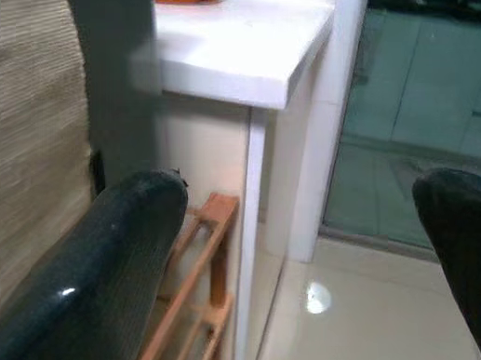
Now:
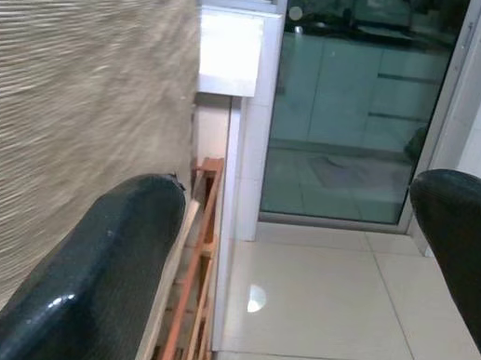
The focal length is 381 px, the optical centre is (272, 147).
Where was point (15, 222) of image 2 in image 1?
out of view
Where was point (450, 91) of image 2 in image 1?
out of view
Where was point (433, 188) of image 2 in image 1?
on the gripper
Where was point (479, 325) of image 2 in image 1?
on the gripper
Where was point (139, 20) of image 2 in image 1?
out of view
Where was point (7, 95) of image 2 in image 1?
out of view
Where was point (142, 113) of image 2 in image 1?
out of view
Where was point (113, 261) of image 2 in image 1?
on the gripper
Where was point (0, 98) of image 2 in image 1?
out of view
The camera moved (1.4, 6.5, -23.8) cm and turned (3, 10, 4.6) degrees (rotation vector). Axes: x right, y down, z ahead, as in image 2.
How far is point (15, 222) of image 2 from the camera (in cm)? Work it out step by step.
Same point in image 1: out of view, so can't triangulate
Depth: about 12.7 cm
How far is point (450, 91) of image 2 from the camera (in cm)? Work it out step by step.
Same point in image 1: out of view, so can't triangulate
Depth: about 116.9 cm
